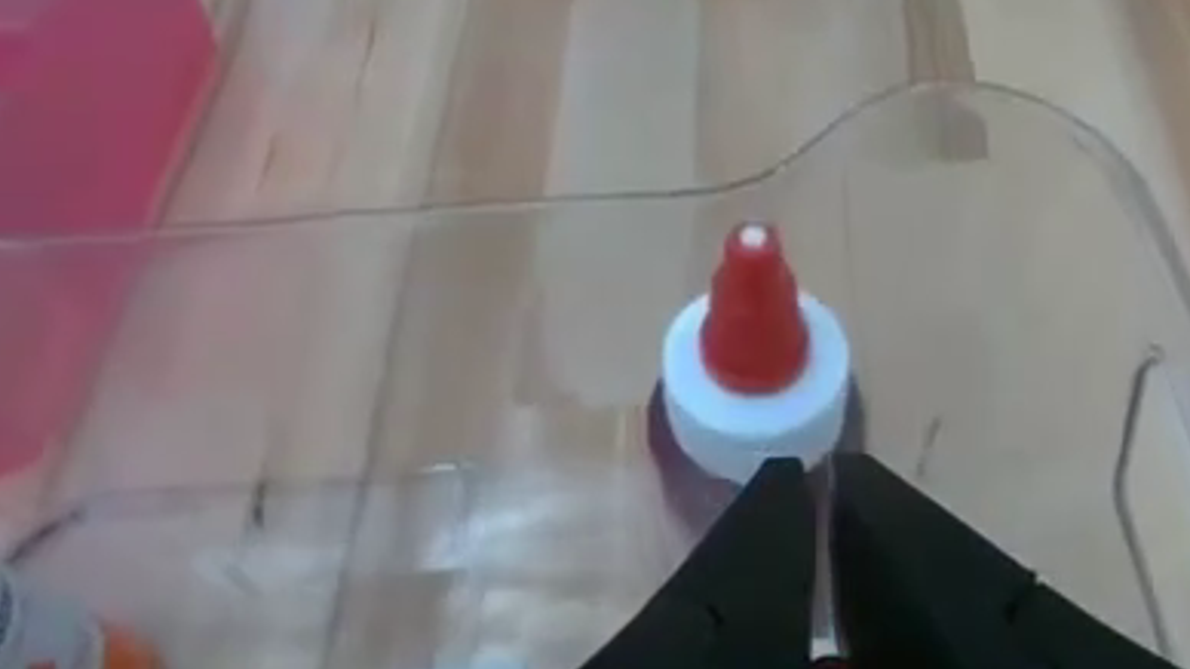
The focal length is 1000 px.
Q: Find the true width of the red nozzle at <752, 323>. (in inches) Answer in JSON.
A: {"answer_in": 0.5}
